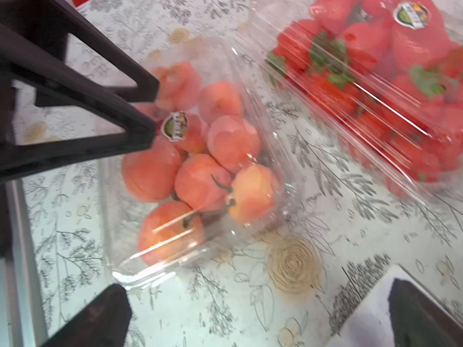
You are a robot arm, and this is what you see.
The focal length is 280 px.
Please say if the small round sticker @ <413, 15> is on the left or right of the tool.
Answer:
That's right.
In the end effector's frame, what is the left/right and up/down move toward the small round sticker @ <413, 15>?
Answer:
It's 10.2 cm to the right and 7.5 cm up in the gripper's frame.
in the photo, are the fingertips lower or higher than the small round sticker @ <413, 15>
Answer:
The fingertips are lower in the photo.
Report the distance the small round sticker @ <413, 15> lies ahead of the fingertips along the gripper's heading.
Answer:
Approximately 14.0 cm.
